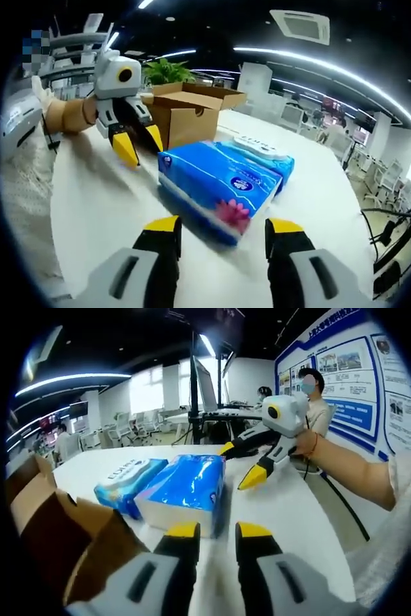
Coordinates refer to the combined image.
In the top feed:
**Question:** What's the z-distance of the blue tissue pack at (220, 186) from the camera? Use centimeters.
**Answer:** 12.6 cm

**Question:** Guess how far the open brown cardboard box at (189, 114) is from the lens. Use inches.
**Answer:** 10.3 in

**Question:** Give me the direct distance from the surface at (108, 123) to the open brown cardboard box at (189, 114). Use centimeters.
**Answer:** 14.9 cm

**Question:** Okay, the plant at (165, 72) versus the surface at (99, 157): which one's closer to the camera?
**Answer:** the surface at (99, 157)

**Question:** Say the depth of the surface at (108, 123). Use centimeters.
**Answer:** 16.0 cm

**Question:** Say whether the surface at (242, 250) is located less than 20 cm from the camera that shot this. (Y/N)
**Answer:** Y

